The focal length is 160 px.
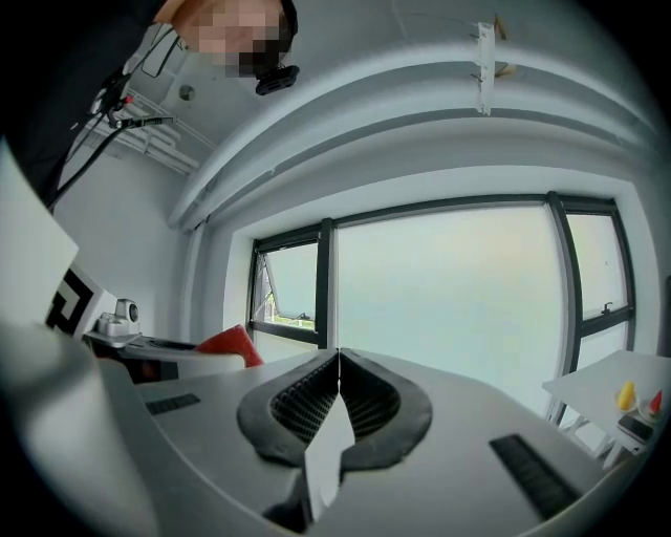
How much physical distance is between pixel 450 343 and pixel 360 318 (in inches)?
22.68

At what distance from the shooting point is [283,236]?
1.39 meters

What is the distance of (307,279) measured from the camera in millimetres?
1375

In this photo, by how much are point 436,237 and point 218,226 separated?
2.15 metres

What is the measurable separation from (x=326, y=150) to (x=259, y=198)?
745 mm

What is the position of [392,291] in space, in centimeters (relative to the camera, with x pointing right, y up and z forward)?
(34.0, -14.1, 96.3)

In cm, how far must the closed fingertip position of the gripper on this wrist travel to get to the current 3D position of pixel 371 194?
91.9

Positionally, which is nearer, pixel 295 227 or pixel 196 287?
pixel 295 227

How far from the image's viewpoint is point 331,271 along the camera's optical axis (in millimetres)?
1110

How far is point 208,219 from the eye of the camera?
60.77 inches

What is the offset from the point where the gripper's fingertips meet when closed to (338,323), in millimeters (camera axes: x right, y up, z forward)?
(4, -335, 979)

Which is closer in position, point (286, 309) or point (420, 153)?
point (420, 153)

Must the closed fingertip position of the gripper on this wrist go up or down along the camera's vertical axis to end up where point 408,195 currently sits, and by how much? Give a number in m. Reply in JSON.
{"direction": "up", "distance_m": 0.483}

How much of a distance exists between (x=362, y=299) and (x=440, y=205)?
79.1 centimetres

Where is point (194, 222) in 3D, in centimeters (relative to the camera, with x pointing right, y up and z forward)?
(-161.3, 51.2, 138.5)

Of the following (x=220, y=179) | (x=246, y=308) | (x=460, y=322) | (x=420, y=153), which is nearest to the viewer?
(x=420, y=153)

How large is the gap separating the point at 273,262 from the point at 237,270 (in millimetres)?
365

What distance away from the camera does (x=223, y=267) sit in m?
1.32

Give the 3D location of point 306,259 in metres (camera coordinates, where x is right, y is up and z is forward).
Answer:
(-0.275, 0.077, 1.355)

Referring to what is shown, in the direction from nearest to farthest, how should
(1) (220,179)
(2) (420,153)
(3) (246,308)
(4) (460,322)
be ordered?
(2) (420,153)
(4) (460,322)
(1) (220,179)
(3) (246,308)

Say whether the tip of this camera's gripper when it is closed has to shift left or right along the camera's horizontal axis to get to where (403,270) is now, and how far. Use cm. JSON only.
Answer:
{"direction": "right", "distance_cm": 41.2}

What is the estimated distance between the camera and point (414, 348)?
0.84m

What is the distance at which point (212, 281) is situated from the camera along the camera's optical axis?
142.1 cm

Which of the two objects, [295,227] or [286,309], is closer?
[295,227]

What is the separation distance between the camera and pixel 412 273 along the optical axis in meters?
0.93

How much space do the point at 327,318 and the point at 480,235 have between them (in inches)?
43.62

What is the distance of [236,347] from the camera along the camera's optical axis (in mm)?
128
